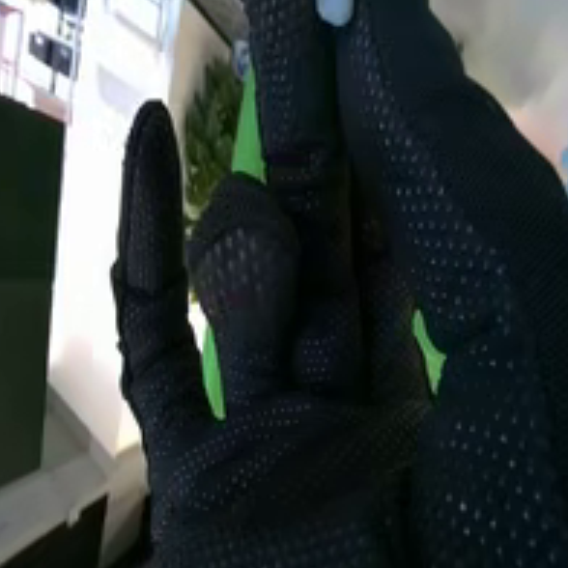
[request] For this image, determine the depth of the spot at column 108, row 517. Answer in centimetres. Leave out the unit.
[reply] 335.6
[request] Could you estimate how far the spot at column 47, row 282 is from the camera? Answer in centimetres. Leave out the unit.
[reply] 56.3
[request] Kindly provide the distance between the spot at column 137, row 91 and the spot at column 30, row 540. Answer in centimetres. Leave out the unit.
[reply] 233.1
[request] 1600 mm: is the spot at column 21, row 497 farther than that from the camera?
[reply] Yes.
